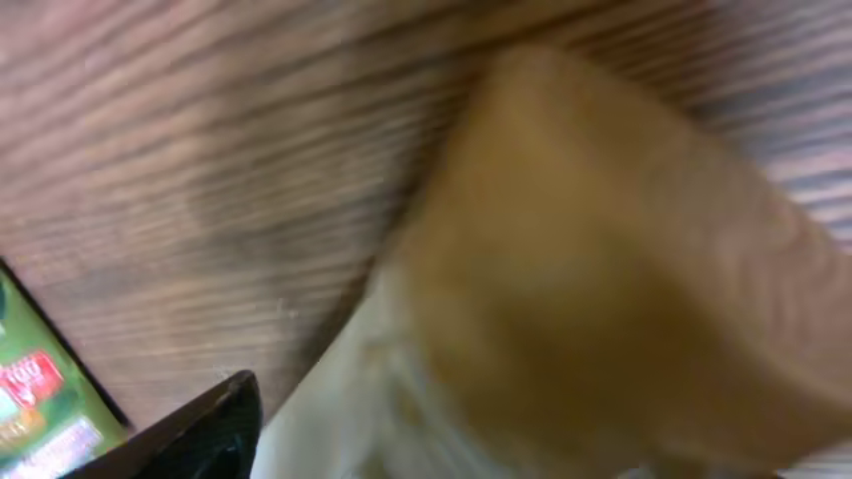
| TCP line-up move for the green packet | Left by 121 millimetres, then down by 47 millimetres. |
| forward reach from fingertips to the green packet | 32 millimetres. |
